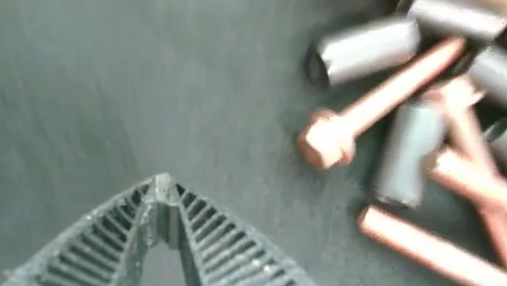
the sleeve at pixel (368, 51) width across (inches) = 0.7
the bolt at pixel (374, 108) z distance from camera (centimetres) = 15.4
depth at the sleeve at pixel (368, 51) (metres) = 0.156
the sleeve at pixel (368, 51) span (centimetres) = 4.1
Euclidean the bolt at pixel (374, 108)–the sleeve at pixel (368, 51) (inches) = 0.8
